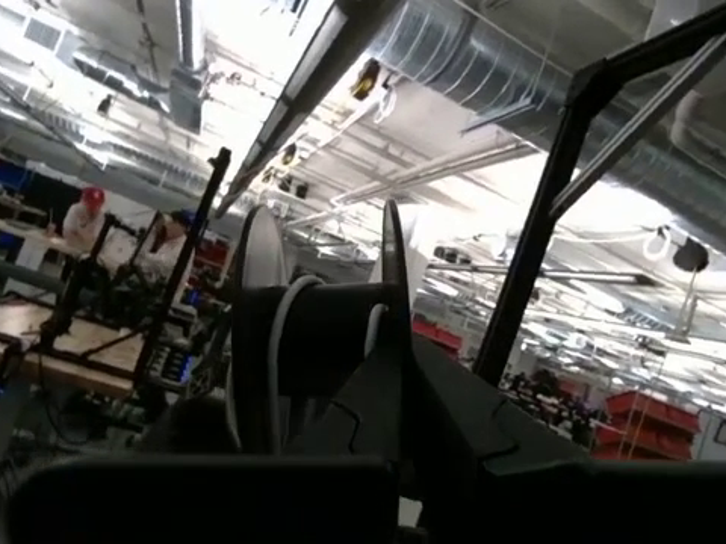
### Quick one: the point at <44, 315> or the point at <642, 423>, which is farther out from the camera? Format: JSON
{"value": "point at <642, 423>"}

### From where this photo was taken, how far away is the point at <533, 102> in centimeters? Format: JSON
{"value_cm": 282}

### Okay, how far behind the point at <229, 467> does the point at <451, 333> sit in centimeters? Format: JSON
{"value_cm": 563}

### Depth estimate for the point at <505, 58>, please. Use centimeters. Format: JSON
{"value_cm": 270}

### 500 cm: is the point at <515, 50> farther than that from the camera? Format: JSON
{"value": false}

